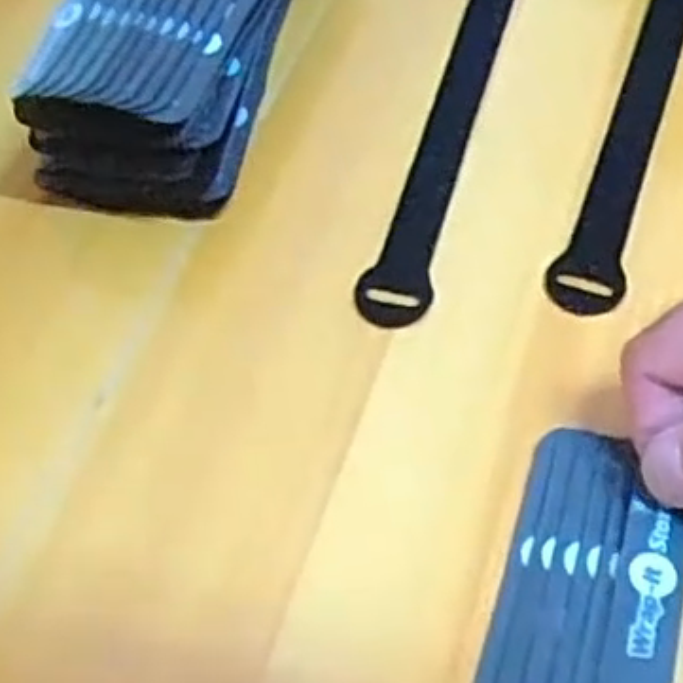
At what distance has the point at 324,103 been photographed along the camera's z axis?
45.2cm

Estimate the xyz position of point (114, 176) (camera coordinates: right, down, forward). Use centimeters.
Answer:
(-8.2, -6.0, 40.1)

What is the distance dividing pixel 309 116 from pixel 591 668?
0.810 ft

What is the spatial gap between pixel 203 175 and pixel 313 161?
52 mm

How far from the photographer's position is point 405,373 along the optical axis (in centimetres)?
37.2

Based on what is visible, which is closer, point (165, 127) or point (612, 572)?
point (612, 572)

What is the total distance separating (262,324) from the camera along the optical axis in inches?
15.12

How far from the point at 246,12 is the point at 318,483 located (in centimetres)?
17.9

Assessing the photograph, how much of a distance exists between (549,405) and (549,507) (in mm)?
43

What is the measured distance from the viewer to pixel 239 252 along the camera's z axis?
40.7 cm

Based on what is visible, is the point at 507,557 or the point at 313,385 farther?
the point at 313,385

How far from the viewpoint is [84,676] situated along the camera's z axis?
320 millimetres

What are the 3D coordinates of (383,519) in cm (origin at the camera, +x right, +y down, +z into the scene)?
(1.3, 5.5, 34.5)

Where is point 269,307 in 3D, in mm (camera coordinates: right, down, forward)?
(-25, -12, 389)

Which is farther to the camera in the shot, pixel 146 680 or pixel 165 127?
pixel 165 127

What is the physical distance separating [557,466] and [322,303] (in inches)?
4.03

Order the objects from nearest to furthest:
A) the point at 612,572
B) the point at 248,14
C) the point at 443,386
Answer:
the point at 612,572 → the point at 443,386 → the point at 248,14

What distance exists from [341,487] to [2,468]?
0.349 ft

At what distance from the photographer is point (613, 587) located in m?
0.317

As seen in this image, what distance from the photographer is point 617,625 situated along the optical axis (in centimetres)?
31.1

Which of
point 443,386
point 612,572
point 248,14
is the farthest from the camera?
point 248,14

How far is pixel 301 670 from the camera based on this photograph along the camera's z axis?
0.322 m

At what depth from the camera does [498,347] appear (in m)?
0.378
